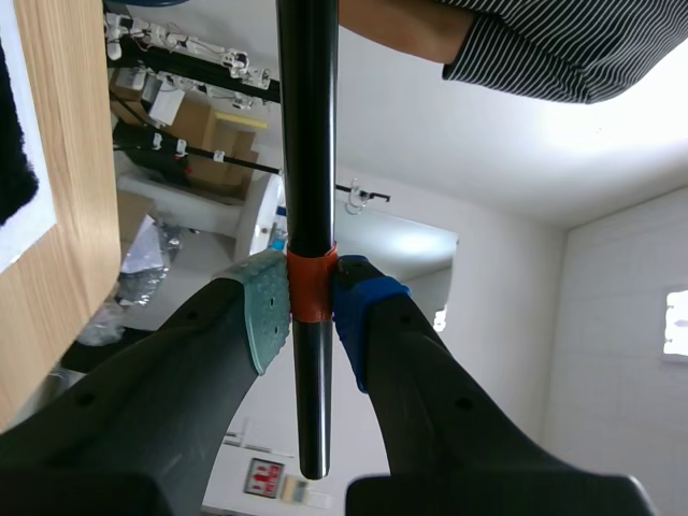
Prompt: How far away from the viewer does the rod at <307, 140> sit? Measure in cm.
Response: Roughly 9.7 cm from the viewpoint.

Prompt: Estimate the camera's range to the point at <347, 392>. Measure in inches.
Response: 93.5 in.

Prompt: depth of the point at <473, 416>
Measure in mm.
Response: Roughly 62 mm.

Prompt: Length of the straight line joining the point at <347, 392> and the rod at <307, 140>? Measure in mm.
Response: Around 2414 mm, point to point.

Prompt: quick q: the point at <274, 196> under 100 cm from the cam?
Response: No

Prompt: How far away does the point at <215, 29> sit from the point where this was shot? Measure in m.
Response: Close to 1.543 m.

